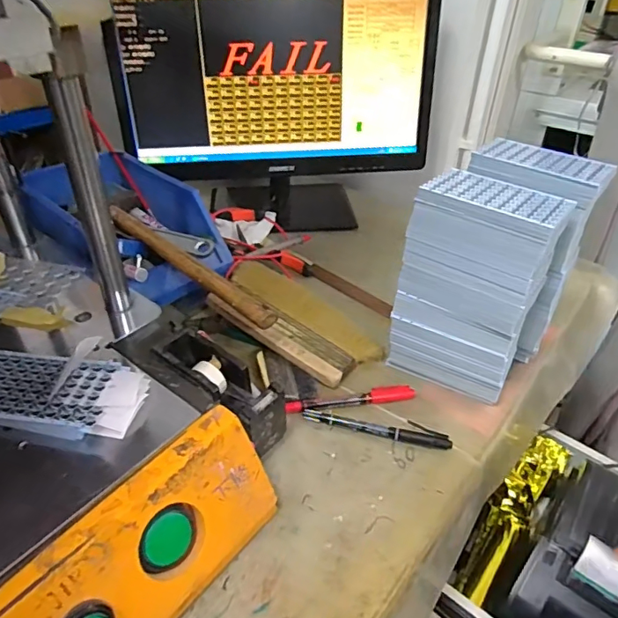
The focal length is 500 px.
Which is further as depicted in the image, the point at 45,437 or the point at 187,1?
the point at 187,1

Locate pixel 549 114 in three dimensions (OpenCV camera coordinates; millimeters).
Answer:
(545, -442, 1140)

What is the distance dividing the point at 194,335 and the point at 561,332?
1.468 feet

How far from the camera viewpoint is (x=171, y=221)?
26.55 inches

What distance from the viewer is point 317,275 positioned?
0.691m

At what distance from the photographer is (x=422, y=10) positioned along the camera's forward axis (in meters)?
0.668

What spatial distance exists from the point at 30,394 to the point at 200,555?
174 millimetres

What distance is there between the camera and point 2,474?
339mm

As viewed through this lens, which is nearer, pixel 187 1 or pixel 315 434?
pixel 315 434

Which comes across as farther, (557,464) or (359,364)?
(557,464)

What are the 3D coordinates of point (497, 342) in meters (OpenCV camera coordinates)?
(0.173, 0.031, 0.459)

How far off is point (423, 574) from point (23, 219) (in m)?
0.539

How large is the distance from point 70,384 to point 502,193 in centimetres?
38.4

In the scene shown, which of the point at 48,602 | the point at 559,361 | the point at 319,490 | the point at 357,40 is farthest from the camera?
the point at 357,40

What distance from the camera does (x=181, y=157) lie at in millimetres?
743

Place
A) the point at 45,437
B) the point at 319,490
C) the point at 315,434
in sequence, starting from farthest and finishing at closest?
the point at 315,434 > the point at 319,490 > the point at 45,437

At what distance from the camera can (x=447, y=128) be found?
824 mm

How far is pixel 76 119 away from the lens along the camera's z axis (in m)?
0.375

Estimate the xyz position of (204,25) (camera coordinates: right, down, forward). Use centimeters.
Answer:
(-13.6, -37.0, 65.6)

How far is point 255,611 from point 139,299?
292 mm

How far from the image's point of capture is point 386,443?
0.470m

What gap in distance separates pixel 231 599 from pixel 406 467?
0.181m

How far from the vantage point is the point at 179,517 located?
355 millimetres
